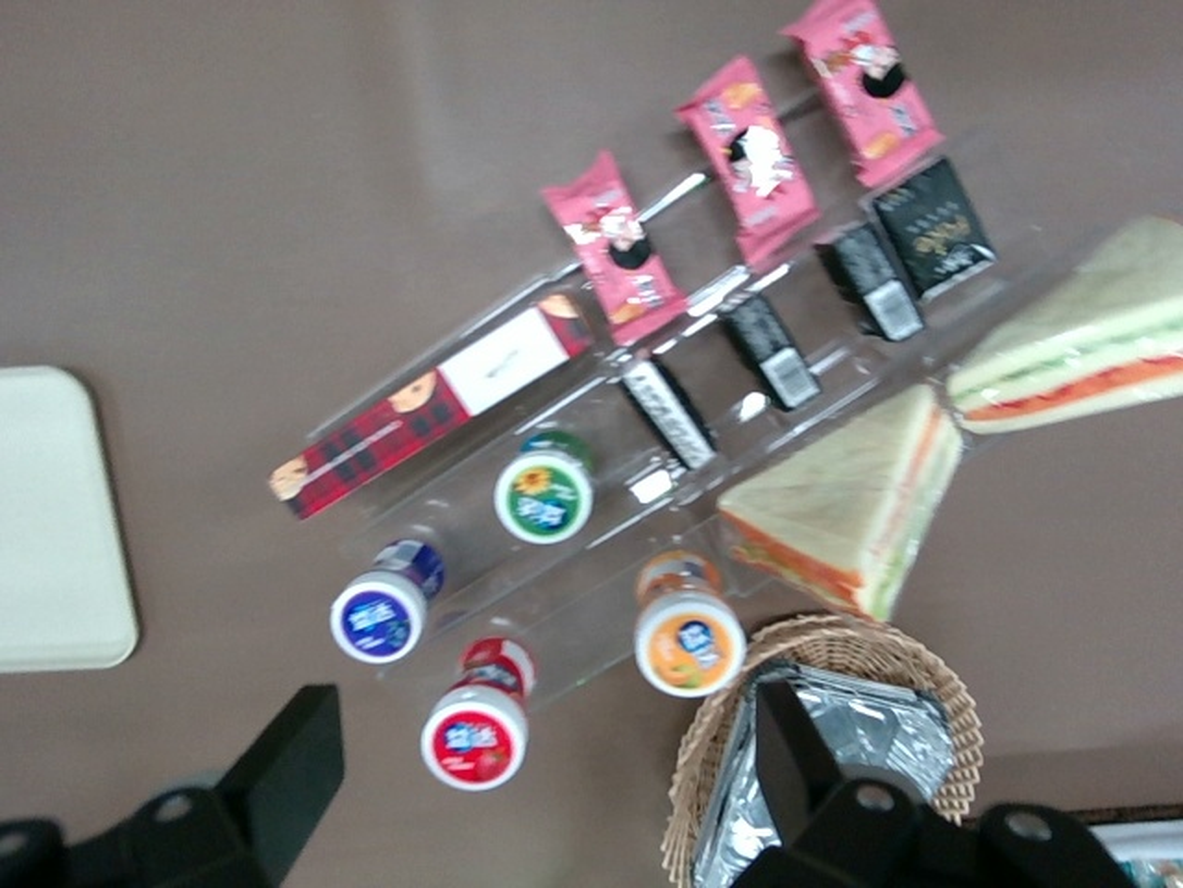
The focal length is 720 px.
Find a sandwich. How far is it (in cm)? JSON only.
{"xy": [836, 518], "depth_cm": 35.6}
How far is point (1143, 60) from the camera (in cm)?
51.4
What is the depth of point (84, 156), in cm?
54.9
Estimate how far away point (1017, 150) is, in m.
0.53
